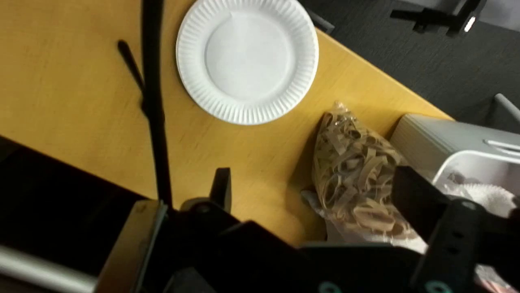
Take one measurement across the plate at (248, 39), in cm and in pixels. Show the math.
Actual size: about 23.4 cm
Edges: (176, 62), (317, 62)
Apparent size = 317 - 176 = 141 px
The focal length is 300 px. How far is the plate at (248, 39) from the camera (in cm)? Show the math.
Depth = focal length * actual size / apparent size = 300 * 23.4 / 141 = 49.8 cm
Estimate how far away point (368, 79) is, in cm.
52.1
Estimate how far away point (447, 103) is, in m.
1.40
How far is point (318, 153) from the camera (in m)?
0.53
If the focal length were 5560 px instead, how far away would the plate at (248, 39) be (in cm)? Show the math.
Depth = focal length * actual size / apparent size = 5560 * 23.4 / 141 = 922.7 cm
